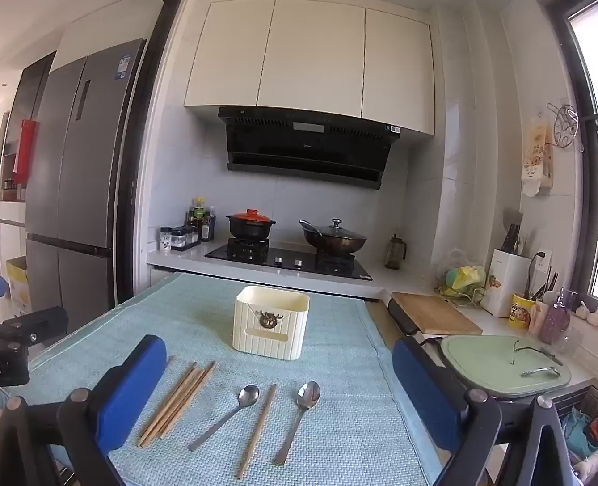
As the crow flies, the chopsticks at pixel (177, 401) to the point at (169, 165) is 43.9 inches.
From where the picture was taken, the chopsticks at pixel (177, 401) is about 14.8 inches away.
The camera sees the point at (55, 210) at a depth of 40.4 inches.
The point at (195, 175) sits 60.3 inches from the camera.
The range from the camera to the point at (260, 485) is 9.7 inches.
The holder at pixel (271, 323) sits 22.4 inches from the camera.
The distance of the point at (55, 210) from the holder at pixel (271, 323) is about 53.7 inches.
